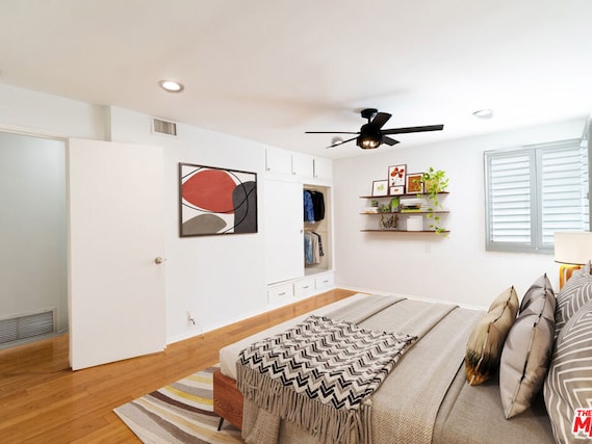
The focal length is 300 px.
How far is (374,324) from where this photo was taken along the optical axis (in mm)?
2168

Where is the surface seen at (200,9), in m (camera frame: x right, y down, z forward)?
(-0.52, -1.14, 1.61)

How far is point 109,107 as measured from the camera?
289 centimetres

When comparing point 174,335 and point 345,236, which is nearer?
point 174,335

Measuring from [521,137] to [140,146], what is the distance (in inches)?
178

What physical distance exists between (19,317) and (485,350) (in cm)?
444

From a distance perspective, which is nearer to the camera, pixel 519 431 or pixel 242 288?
pixel 519 431

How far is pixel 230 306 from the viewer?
12.8 feet

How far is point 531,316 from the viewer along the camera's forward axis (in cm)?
136

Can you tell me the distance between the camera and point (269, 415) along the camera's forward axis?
5.07 ft

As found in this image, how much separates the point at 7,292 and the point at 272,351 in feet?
11.3

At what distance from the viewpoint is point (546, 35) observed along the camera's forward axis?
1.93 m

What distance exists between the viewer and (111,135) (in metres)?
2.91

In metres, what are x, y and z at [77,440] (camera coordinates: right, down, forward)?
(-1.34, 1.34, 1.83)

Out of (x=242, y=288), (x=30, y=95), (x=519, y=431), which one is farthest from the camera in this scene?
(x=242, y=288)

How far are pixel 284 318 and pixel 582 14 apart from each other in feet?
12.5

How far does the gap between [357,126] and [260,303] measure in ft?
8.85

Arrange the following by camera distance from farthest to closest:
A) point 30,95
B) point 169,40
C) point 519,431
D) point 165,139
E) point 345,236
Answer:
point 345,236 > point 165,139 > point 30,95 > point 169,40 > point 519,431

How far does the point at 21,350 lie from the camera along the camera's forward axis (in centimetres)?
310

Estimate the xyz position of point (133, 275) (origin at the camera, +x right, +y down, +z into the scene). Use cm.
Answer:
(-159, 52, 293)

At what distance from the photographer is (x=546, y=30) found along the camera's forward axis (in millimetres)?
1875

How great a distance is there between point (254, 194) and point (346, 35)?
2.61 meters
